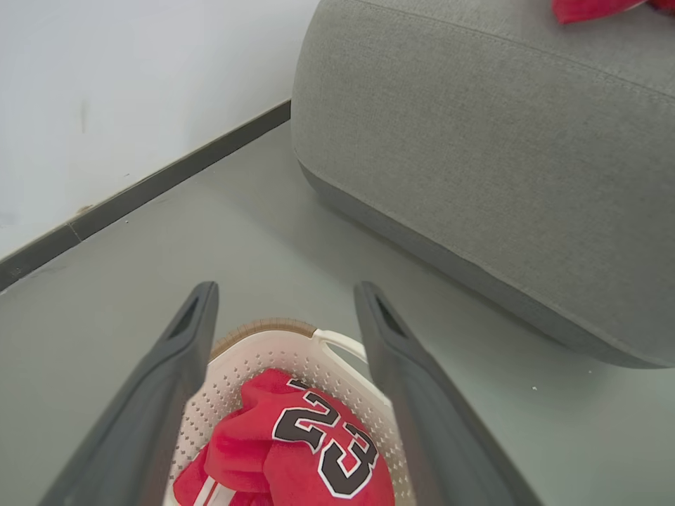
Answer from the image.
quick check: the spot at pixel <245, 204> or the spot at pixel <4, 439> closer to cam? The spot at pixel <4, 439> is the nearer one.
Which is the far one, the spot at pixel <344, 126> or the spot at pixel <273, 76>? The spot at pixel <273, 76> is more distant.
Between the spot at pixel <457, 180> and the spot at pixel <567, 412>, which is at greater depth? The spot at pixel <567, 412>, by depth.
Where along the depth axis is the spot at pixel <130, 47>, counting from the camera? Answer in cm. About 47.3 centimetres.
Measure how far the spot at pixel <457, 180> and the spot at pixel <344, 126> are from each other. Answer in cm. Approximately 15.7 centimetres.
